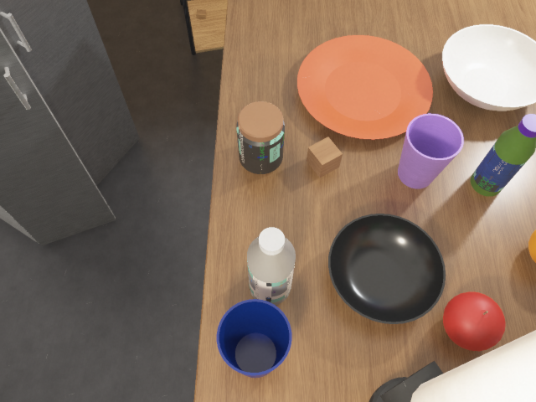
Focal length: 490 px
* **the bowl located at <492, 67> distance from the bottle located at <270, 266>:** 62 centimetres.
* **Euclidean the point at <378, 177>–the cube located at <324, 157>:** 10 centimetres.
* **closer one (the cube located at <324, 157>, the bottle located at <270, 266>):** The bottle.
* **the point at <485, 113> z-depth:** 86 centimetres.
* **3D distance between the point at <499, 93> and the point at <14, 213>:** 131 centimetres.
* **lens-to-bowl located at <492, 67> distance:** 90 centimetres.
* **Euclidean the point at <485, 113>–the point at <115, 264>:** 122 centimetres.
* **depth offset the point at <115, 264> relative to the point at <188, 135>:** -25 centimetres.
